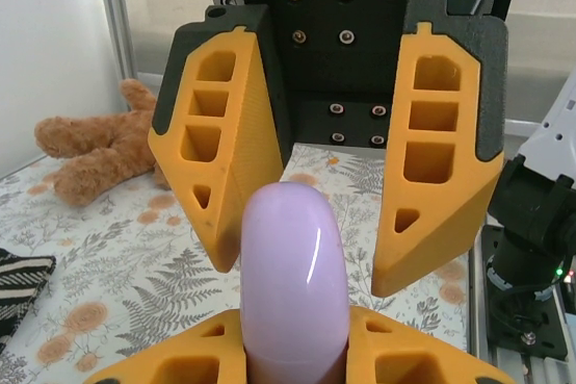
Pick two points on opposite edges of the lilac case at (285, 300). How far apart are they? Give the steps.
True size ~ 2.0 cm
Opposite edges: (240, 301), (348, 299)
Size in the image = sqrt((348 - 240)**2 + (301 - 299)**2) = 108 px
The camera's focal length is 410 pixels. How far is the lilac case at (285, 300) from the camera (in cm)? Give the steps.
Distance = focal length * true size / size in the image = 410 * 2.0 / 108 = 7.6 cm
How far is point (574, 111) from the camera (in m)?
0.361
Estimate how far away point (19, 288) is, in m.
0.430
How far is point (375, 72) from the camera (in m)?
0.140
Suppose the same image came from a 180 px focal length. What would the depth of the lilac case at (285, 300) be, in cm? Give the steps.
Distance = focal length * true size / size in the image = 180 * 2.0 / 108 = 3.3 cm
